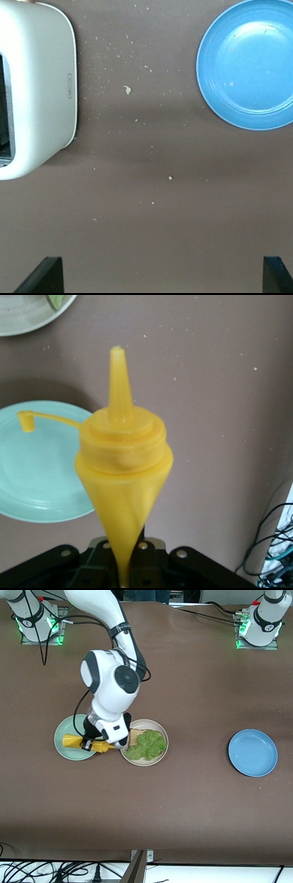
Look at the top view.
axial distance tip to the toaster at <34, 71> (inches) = 9.8
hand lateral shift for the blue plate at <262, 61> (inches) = right by 5.0
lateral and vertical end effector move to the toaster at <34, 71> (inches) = left by 6.7 and up by 4.6
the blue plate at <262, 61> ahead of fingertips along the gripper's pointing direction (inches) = 14.7
